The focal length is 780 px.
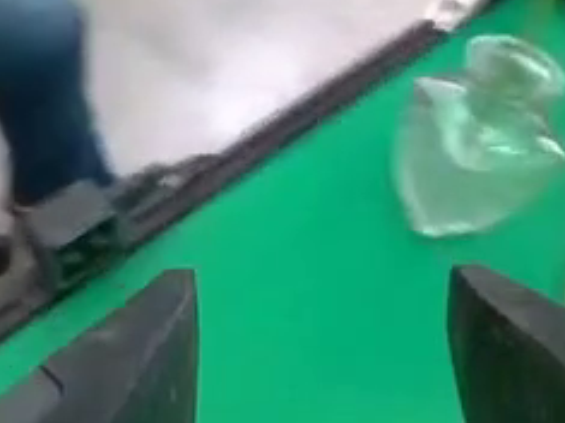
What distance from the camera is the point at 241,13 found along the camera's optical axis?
5.635 feet

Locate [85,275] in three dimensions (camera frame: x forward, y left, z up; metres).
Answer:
(0.422, 0.108, -0.035)

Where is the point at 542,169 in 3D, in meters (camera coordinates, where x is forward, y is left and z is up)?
(0.421, -0.138, 0.023)

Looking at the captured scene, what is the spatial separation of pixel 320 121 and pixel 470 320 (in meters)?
0.434

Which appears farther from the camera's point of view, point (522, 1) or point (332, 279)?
point (522, 1)

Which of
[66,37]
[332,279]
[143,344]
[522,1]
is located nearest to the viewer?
[143,344]

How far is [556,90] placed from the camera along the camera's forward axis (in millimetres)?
405

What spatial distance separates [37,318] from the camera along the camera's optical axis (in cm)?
42.6

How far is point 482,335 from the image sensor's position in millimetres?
95

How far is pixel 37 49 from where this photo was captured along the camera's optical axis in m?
0.832

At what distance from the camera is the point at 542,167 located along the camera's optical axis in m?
0.421

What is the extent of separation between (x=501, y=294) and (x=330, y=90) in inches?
17.83

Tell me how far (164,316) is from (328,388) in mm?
351

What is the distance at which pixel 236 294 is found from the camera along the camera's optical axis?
45.1 centimetres

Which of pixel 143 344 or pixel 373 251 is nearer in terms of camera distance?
pixel 143 344

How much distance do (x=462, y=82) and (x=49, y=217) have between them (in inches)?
9.12

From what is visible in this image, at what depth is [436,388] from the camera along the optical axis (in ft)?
1.429

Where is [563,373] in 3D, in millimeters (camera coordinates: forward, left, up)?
(77, -27, -16)

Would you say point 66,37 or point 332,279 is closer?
point 332,279

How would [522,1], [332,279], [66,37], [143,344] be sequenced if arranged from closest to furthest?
[143,344]
[332,279]
[522,1]
[66,37]

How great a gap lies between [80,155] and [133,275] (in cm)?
55.6

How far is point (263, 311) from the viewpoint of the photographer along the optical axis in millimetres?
447

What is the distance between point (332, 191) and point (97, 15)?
1.322m
